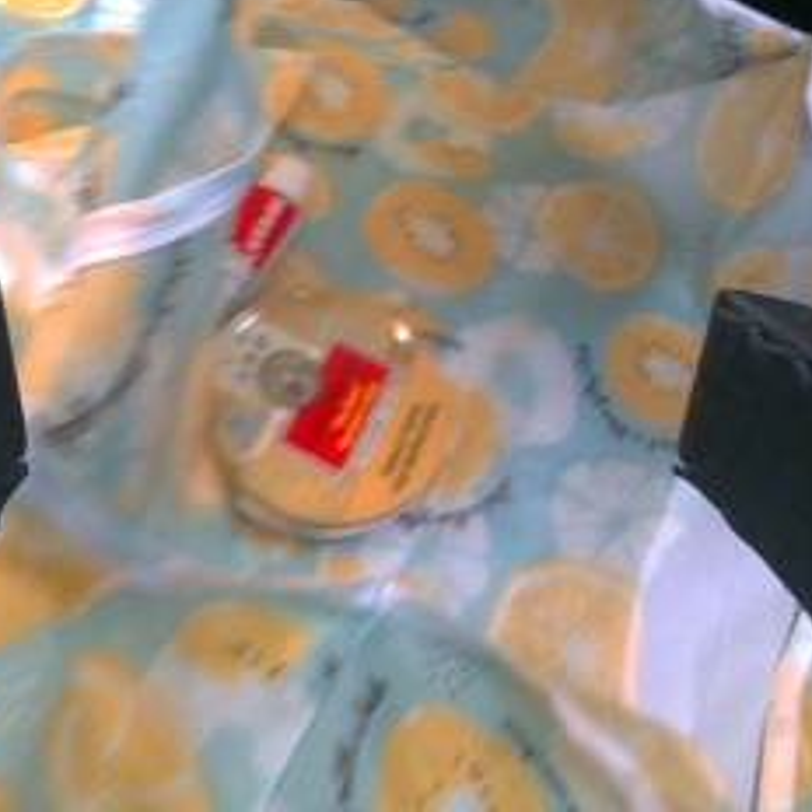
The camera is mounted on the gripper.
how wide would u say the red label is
0.6 in
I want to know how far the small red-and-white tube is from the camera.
9.3 in
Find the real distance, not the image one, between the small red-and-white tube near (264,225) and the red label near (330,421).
2.8 in
